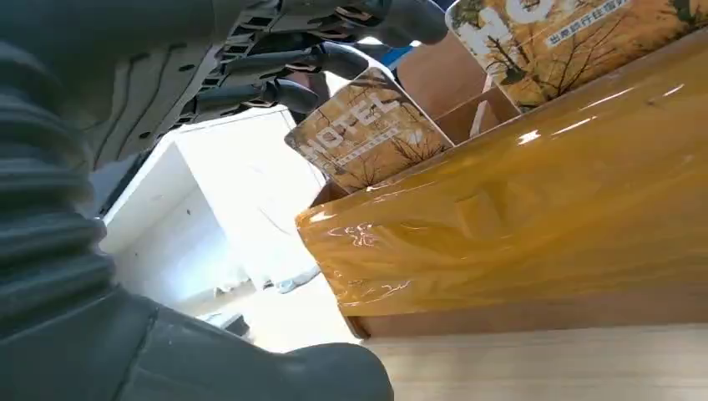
pixel <395, 361> observed depth: 14.1 cm
